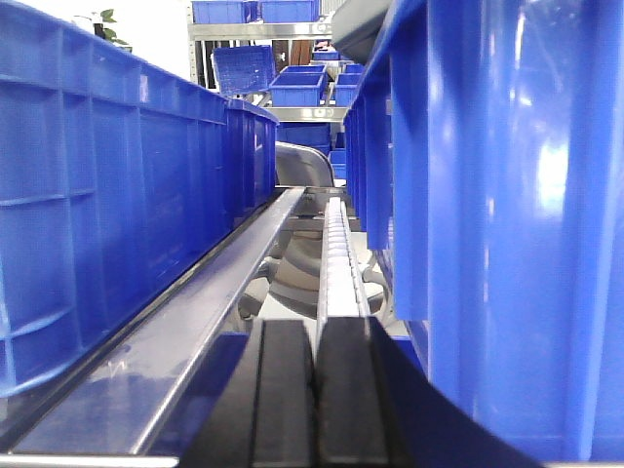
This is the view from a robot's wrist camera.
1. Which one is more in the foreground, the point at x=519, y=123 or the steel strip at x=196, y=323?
The point at x=519, y=123
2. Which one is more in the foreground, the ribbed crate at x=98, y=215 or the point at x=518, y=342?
The point at x=518, y=342
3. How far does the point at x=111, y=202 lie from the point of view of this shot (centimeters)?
29.2 cm
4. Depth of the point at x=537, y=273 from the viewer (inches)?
6.4 in
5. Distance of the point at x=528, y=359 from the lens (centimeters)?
16.9 cm
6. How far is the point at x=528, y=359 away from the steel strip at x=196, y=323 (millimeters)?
206 mm
